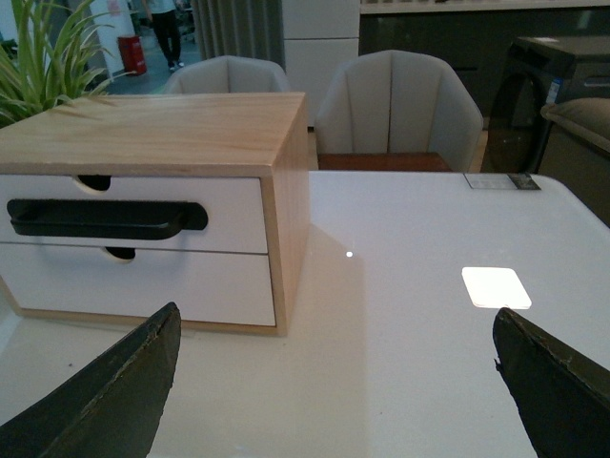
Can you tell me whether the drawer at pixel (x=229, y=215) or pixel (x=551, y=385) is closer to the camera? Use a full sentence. Of the drawer at pixel (x=229, y=215) and pixel (x=551, y=385), nearest the camera position is pixel (x=551, y=385).
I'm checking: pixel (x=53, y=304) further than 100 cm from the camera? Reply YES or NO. NO.
